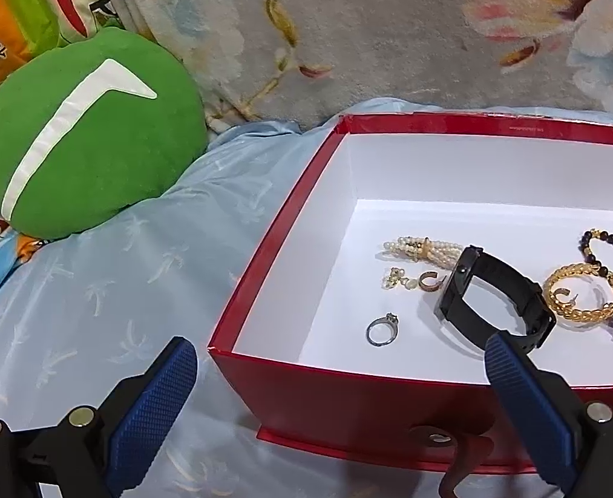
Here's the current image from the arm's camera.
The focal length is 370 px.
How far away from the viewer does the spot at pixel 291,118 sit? About 20.0 in
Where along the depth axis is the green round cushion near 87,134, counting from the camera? About 16.1 in
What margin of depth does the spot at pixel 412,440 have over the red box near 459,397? About 1.3 in
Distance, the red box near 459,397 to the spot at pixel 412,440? About 1.9 in
